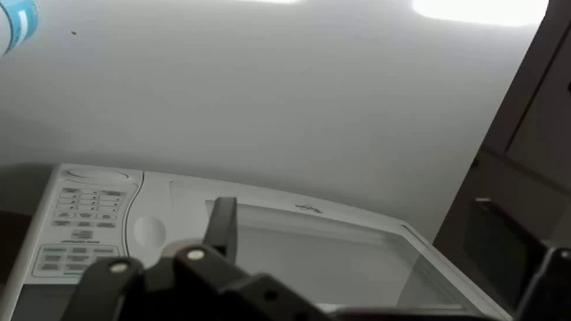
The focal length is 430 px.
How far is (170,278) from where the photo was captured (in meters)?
0.111

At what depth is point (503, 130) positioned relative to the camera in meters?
1.129

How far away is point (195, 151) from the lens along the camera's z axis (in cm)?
55.3

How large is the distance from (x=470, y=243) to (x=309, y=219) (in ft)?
1.335

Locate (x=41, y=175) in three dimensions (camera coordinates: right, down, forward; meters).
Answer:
(-0.294, 0.019, 0.504)

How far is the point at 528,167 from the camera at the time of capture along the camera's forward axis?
3.426 ft

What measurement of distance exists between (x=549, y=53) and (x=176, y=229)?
1.008 meters

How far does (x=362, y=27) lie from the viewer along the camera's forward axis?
0.554 meters

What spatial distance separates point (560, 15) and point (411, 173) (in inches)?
26.35

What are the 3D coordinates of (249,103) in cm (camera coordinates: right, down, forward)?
(-4.7, -7.3, 55.0)

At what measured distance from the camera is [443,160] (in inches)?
27.03

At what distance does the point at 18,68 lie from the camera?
45.1 cm

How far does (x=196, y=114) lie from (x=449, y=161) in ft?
1.340

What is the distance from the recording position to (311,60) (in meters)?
0.552

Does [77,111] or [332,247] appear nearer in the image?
[77,111]

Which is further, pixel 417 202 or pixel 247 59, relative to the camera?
pixel 417 202
